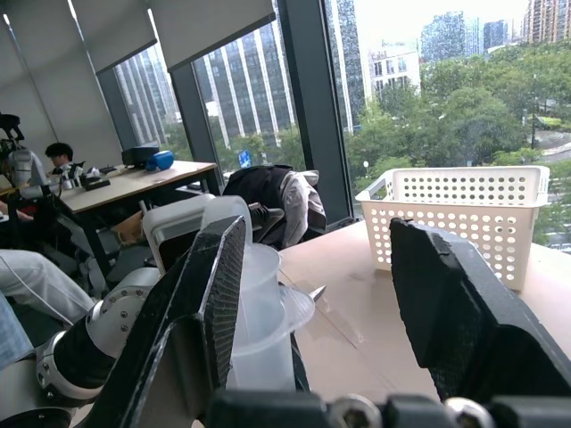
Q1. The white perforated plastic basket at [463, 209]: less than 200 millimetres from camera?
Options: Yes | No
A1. No

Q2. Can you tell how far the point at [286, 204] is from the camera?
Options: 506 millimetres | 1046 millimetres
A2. 1046 millimetres

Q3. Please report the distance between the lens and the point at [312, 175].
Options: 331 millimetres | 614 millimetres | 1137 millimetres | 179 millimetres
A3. 1137 millimetres

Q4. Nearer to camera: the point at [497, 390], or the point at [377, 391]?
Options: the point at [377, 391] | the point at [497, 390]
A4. the point at [497, 390]

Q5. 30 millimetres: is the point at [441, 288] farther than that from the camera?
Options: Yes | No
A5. Yes

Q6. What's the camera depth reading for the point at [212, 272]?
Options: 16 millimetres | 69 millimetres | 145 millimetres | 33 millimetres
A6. 69 millimetres

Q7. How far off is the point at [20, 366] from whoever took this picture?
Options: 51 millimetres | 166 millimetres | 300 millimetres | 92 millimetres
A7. 300 millimetres

